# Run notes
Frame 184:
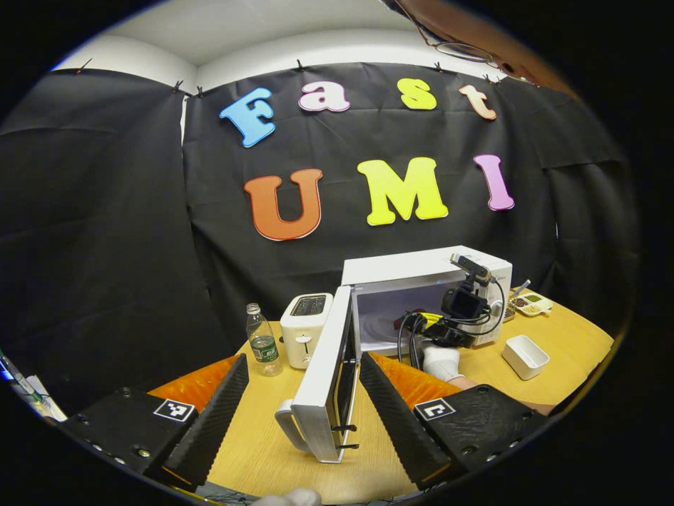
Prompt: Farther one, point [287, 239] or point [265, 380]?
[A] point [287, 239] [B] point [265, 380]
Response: [A]

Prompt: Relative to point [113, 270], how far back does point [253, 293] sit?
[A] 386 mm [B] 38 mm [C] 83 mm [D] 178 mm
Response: [A]

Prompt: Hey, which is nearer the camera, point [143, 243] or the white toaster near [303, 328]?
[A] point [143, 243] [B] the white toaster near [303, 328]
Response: [B]

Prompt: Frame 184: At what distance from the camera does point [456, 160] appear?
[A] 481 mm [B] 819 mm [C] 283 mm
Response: [B]

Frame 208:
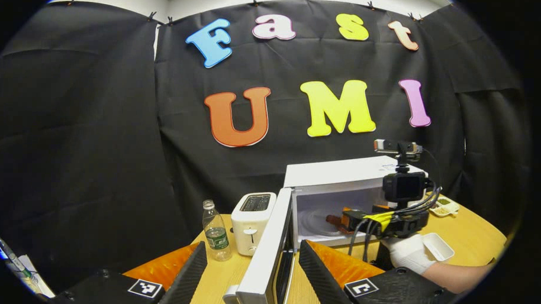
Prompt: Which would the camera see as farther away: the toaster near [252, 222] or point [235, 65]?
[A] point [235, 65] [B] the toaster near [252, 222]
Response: [A]

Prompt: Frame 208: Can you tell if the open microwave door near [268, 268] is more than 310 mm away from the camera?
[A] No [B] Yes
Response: [A]

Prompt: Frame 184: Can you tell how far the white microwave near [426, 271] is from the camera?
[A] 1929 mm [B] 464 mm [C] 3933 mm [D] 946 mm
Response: [B]

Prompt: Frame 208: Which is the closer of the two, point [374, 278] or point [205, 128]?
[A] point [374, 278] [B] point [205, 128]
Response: [A]

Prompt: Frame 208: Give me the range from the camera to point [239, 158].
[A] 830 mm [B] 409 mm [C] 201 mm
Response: [A]

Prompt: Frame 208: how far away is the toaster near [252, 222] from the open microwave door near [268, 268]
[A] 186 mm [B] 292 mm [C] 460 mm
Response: [B]

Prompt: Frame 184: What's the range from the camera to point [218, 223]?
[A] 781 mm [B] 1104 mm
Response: [A]

